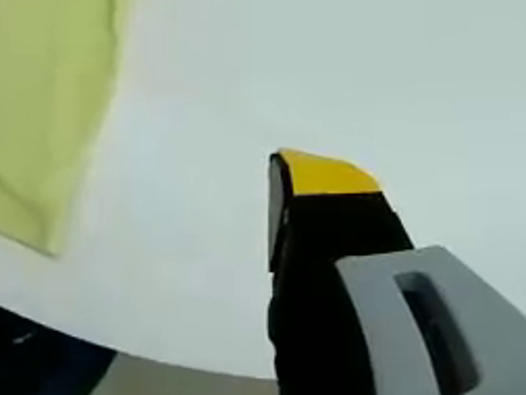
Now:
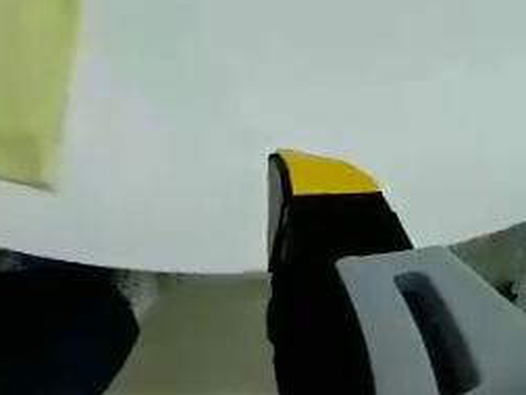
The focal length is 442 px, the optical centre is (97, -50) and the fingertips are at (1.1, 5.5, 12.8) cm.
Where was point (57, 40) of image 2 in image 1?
[89, 87]
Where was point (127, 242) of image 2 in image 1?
[132, 315]
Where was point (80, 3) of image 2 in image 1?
[119, 47]
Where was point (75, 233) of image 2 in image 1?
[79, 305]
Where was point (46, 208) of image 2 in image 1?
[50, 274]
